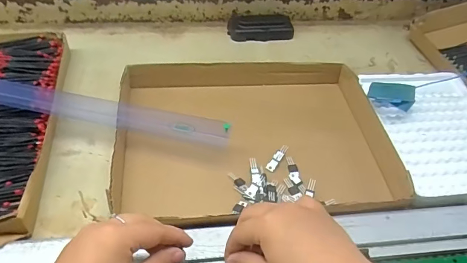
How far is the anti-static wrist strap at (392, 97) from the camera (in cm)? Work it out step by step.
Endpoints: (369, 86), (415, 100)
Actual span ≈ 6.1 cm
Apparent span = sqrt((415 - 369)^2 + (100 - 86)^2) = 48 px
Focal length ≈ 380 px
Depth = focal length * actual span / apparent span = 380 * 6.1 / 48 = 48.3 cm
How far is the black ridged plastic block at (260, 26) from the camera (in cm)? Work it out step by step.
Endpoints: (226, 29), (293, 27)
Actual span ≈ 10.8 cm
Apparent span = sqrt((293 - 226)^2 + (29 - 27)^2) = 67 px
Depth = focal length * actual span / apparent span = 380 * 10.8 / 67 = 61.3 cm
